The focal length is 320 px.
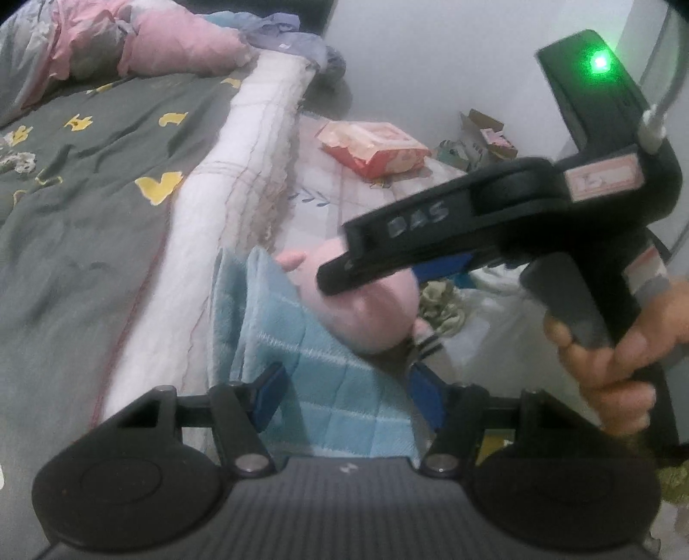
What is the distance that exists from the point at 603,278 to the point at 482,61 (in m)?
2.068

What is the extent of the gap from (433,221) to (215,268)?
0.132 m

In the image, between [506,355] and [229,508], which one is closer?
[229,508]

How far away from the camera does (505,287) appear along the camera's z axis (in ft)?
0.778

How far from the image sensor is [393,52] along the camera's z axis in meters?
1.472

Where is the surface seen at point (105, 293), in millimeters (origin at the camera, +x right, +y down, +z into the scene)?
(-131, 0, 136)

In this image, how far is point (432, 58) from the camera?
148.0cm

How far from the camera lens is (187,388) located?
0.137 meters

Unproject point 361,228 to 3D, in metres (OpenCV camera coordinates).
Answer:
(0.005, -0.024, 0.118)

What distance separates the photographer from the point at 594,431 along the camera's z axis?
5.9 cm

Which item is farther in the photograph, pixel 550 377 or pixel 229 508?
pixel 550 377

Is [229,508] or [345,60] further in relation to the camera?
[345,60]

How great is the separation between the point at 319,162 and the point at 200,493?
463 millimetres

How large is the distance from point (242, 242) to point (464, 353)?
18.2 centimetres

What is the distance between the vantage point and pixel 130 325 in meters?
0.133

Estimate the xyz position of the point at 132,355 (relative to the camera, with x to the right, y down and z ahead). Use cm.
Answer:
(-10.3, 3.0, 12.6)

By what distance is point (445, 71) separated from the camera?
5.037 feet

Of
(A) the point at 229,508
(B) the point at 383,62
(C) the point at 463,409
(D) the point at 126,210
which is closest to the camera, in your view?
(A) the point at 229,508

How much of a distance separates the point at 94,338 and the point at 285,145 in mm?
311

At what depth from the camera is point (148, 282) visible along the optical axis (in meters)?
0.152

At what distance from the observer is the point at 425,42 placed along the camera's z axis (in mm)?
1411

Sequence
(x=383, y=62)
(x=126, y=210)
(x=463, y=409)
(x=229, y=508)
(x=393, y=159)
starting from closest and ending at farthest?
(x=229, y=508) → (x=463, y=409) → (x=126, y=210) → (x=393, y=159) → (x=383, y=62)

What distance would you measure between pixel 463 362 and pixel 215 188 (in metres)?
0.234
